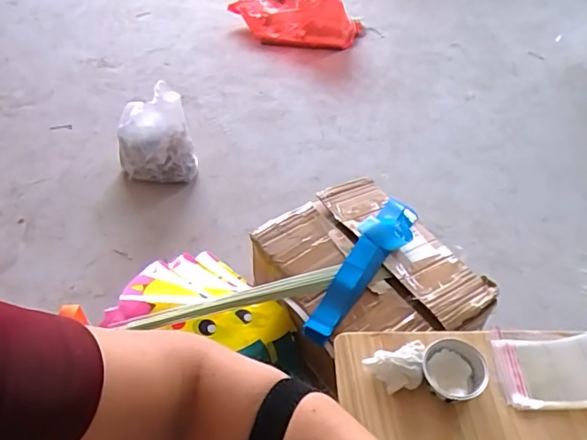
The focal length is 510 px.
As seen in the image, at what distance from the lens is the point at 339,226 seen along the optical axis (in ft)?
3.681

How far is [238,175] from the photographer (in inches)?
68.42

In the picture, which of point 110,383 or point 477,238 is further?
point 477,238

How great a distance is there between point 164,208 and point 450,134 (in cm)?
108.2

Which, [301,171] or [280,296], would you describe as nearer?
[280,296]

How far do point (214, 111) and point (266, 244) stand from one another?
3.452 feet

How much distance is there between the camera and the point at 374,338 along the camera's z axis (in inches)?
28.45

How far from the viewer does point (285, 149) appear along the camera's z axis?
73.31 inches

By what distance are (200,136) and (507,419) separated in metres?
1.462

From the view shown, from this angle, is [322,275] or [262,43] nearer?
[322,275]

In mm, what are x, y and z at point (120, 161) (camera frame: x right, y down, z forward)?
(-564, -192, 1674)

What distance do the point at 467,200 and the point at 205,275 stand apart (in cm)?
95.6

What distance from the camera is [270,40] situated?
2400mm

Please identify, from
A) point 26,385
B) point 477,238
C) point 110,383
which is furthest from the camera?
point 477,238

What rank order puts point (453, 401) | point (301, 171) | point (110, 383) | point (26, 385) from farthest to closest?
point (301, 171)
point (453, 401)
point (110, 383)
point (26, 385)

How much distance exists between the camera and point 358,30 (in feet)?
8.154

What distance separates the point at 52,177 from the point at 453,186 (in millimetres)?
1327

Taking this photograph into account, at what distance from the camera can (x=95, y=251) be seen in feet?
5.032

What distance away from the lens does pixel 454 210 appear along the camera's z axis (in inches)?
64.76

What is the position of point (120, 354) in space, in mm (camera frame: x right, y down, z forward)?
(-97, 76, 287)

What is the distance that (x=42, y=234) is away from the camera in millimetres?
1556

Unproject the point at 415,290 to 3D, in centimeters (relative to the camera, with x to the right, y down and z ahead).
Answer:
(24.1, 13.9, 101.1)

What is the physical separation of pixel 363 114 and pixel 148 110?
2.639 ft
